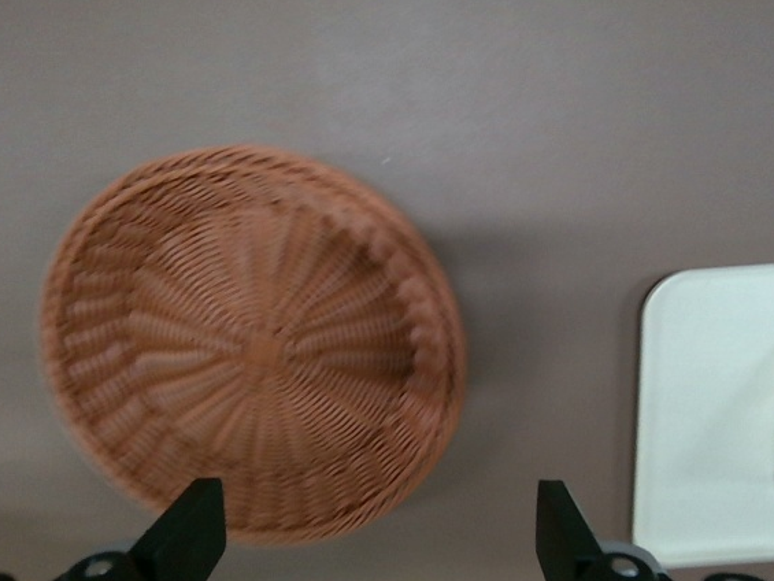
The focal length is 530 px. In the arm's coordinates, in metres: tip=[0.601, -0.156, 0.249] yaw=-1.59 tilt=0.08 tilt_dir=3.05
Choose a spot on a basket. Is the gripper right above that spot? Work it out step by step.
Basket: pixel (251, 326)
Going straight down, the gripper lands at: (407, 313)
Gap right in the image ≈ -0.118 m
Gap up in the image ≈ -0.013 m
Image right, in the arm's axes = (cos(yaw), sin(yaw)) = (cos(-1.59), sin(-1.59)) = (-0.019, -1.000)
Image up, in the arm's axes = (-sin(yaw), cos(yaw)) = (1.000, -0.019)
Move = gap right × image right + gap up × image up = -0.118 × (-0.019, -1.000) + (-0.013) × (1.000, -0.019) = (-0.011, 0.118) m
Target = tip + move = (0.601, -0.156) + (-0.011, 0.118) = (0.590, -0.038) m
Distance to move = √((-0.011)² + 0.118²) = 0.119 m
Lined up (within 0.02 m)? 0.119 ≥ 0.02, so no
